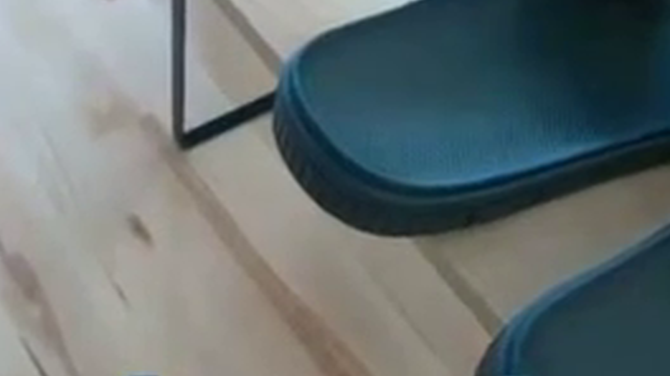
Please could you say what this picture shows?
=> It shows parts of two dark slide sandals and a thin dark frame against a pale wood-grain surface.
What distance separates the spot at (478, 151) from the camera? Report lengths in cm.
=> about 28.3 centimetres
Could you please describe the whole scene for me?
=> Two dark, blue-tinged slide sandals are partly in view on the right, one higher up and the other cut off at the lower right corner. They are over a light wooden surface with brown streaks and a small dark knot. A thin, dark, angled frame stands near the top, to the left of the upper sandal.
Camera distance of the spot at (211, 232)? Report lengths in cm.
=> about 45.8 centimetres
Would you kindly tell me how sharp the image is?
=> The image is rather soft and blurry, with little fine detail.
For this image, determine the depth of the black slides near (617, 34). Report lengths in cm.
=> about 33.3 centimetres
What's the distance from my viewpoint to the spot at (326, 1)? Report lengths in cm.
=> about 35.6 centimetres
